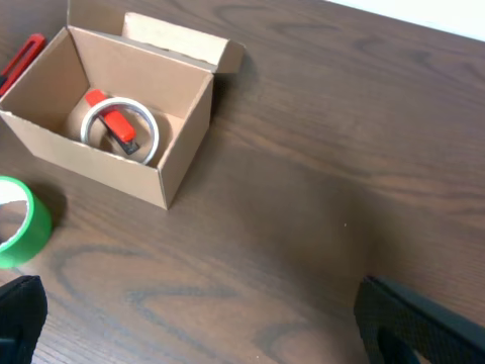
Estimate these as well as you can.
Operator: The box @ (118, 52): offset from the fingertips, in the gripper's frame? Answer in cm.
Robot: Left: 9.8 centimeters / up: 4.9 centimeters / forward: 34.9 centimeters
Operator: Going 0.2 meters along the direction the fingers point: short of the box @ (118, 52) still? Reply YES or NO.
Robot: YES
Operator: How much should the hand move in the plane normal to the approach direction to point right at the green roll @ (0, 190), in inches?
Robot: Left: 8.9 inches / down: 3.6 inches
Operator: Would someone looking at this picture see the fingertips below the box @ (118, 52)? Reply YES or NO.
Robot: YES
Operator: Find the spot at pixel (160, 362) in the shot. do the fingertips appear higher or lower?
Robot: Higher
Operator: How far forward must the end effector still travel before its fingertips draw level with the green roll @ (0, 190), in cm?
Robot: 25.7 centimeters
